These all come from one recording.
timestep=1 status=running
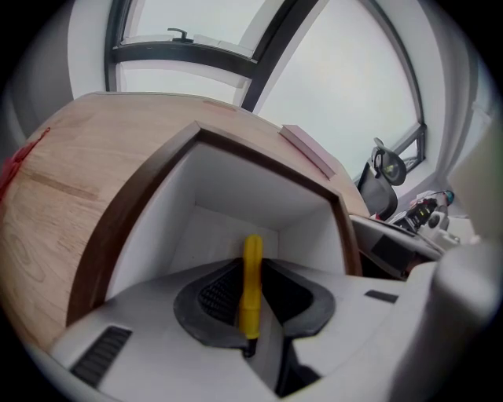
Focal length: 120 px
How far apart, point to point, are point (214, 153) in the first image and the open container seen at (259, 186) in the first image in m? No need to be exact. They're about 0.04 metres apart.
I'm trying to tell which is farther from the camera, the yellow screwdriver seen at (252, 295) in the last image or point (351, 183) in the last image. I think point (351, 183) in the last image.
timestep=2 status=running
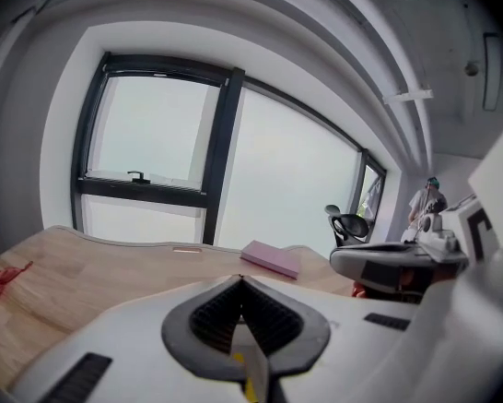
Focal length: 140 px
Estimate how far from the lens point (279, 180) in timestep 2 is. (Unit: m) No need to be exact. It's roughly 1.11 metres from the lens.
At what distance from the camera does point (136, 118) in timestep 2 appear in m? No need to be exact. Estimated at 0.62 metres.
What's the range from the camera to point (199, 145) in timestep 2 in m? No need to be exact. 0.81 metres, roughly.
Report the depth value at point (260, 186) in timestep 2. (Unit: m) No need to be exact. Somewhere near 1.05 metres.
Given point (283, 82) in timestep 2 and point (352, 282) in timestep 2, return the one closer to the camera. Point (352, 282) in timestep 2 is closer.
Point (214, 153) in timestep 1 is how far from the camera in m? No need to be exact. Its depth is about 0.07 metres.
